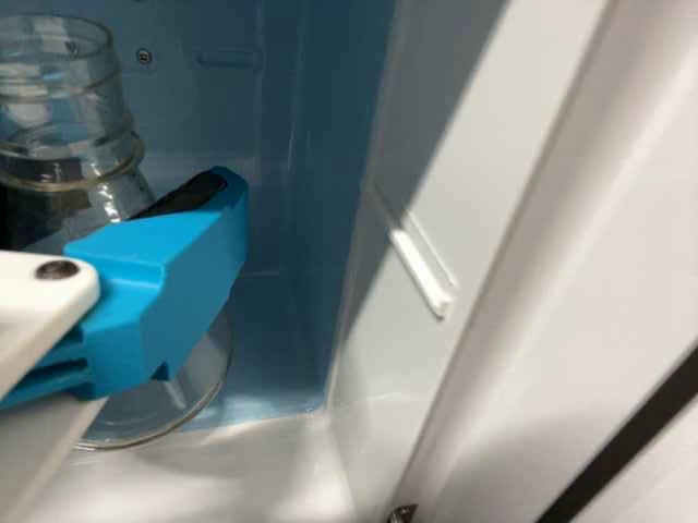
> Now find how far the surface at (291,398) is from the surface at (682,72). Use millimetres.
208 mm
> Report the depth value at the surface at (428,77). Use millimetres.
131 mm
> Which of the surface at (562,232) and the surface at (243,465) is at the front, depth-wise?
The surface at (562,232)
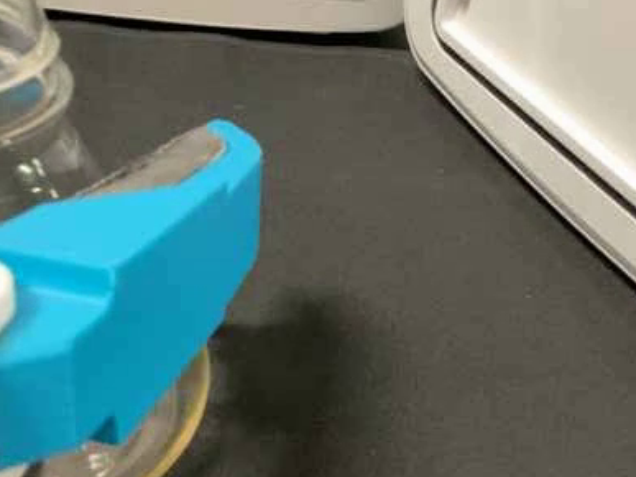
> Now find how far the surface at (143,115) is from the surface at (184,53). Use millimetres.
57 mm
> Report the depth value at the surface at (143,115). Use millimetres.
311 mm
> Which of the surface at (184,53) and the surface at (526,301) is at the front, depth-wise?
The surface at (526,301)
